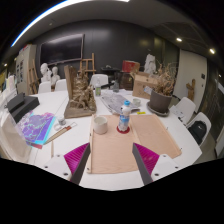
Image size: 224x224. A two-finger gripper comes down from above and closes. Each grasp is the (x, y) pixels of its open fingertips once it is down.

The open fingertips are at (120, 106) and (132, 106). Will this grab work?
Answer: Yes

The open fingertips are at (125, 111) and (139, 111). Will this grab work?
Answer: No

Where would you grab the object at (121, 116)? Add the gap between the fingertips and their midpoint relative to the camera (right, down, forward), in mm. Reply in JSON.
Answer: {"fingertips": [[119, 106], [132, 106]], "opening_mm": 75, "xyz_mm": [77, -26, 479]}

